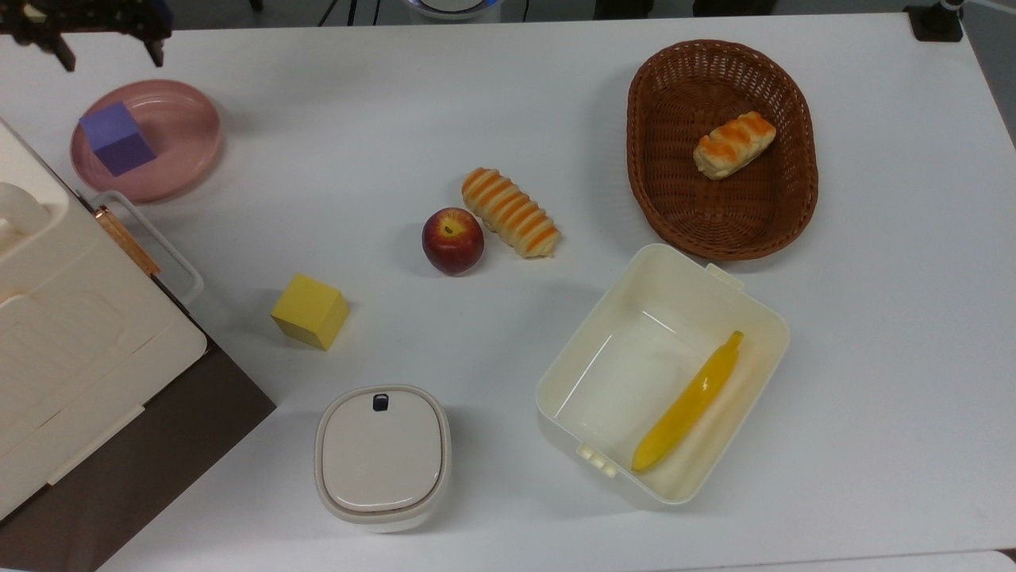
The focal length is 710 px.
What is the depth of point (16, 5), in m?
0.68
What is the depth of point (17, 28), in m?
0.69
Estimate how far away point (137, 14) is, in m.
0.73
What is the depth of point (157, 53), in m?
0.76
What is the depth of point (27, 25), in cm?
71.7
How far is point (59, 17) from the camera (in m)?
0.68
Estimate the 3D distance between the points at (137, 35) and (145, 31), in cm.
1.0
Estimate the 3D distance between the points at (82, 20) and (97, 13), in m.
0.03
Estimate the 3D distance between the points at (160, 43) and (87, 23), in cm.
7.0
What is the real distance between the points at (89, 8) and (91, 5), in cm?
0.4
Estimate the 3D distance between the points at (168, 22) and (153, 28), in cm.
2.0
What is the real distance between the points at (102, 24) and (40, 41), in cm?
7.5
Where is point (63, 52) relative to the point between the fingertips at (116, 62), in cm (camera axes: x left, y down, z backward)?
4.0, -0.2, 2.8
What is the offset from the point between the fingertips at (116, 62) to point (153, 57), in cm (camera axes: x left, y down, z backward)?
-4.8, -0.1, 1.4
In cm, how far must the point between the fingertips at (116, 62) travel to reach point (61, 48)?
5.1
